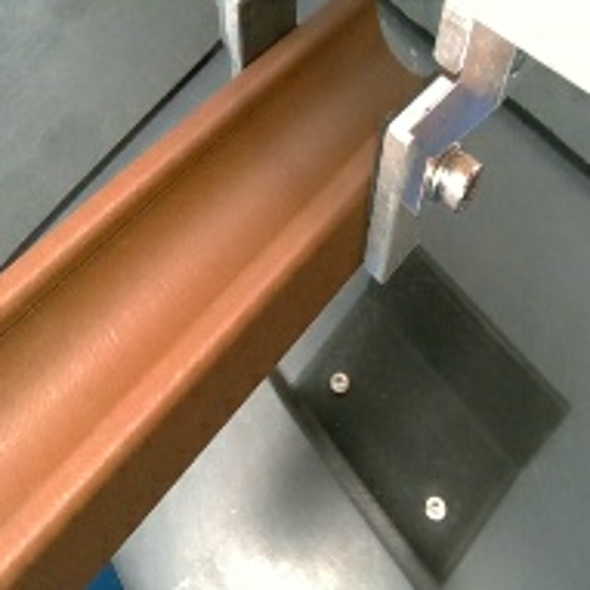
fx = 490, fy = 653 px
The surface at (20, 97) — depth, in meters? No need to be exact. 0.35 meters.
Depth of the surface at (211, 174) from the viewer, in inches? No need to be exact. 5 inches.
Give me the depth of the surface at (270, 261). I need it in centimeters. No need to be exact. 11 centimeters.
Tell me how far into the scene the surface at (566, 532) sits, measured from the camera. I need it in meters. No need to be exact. 0.27 meters.
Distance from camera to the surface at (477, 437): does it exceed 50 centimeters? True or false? False.
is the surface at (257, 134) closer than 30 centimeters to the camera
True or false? True.
